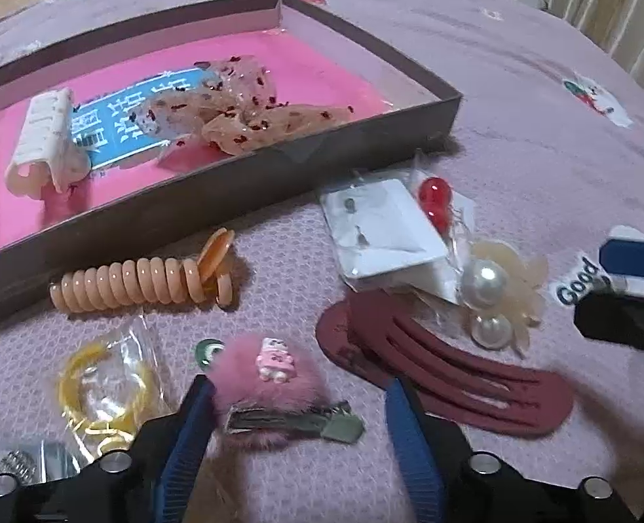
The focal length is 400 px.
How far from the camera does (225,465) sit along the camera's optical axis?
4.69 inches

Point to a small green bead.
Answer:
(208, 351)

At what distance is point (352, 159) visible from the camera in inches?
7.80

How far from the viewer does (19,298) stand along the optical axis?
0.449 ft

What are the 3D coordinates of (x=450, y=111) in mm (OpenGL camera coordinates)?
(76, 89, -219)

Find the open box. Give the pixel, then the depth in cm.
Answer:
[178,230], 16.7 cm

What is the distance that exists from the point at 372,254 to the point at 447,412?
0.067 meters

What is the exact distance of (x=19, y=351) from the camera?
5.12 inches

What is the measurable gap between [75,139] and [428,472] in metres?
0.252

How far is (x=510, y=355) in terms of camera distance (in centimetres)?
16.0

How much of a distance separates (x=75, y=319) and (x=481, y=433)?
6.69 inches

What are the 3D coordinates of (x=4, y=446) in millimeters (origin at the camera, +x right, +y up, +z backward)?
(-121, -69, -106)

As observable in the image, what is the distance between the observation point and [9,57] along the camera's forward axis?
0.284 m

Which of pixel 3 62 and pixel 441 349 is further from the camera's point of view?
pixel 3 62

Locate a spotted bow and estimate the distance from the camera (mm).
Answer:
(232, 113), 194 mm

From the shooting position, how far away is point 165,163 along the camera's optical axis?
0.669 feet

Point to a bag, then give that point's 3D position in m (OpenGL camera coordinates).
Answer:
[109, 389], at (-0.078, -0.046, -0.128)

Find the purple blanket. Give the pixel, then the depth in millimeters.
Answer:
(527,86), 329 millimeters

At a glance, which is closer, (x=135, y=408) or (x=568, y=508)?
(x=568, y=508)

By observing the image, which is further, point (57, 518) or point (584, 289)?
point (584, 289)

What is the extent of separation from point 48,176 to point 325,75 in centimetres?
20.8

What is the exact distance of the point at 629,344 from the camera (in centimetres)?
10.6
